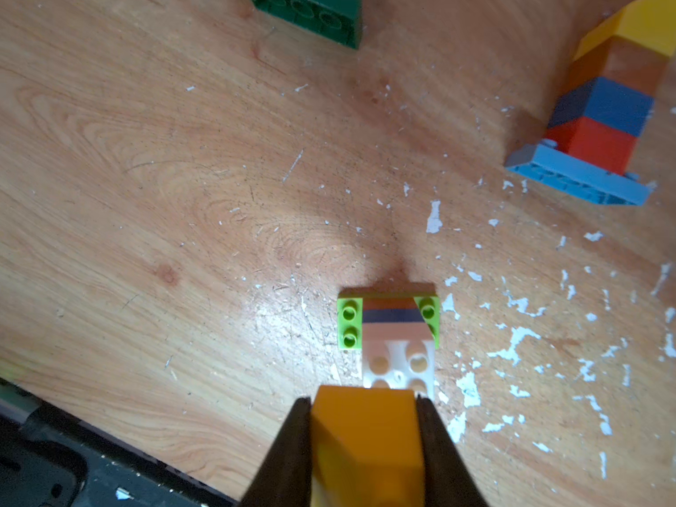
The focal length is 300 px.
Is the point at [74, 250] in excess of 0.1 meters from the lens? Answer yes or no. Yes.
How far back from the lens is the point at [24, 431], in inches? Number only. 9.0
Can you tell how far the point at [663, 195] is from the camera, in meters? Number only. 0.170
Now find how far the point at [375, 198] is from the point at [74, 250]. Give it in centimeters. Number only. 19.5
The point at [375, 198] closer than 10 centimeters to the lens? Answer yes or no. No.
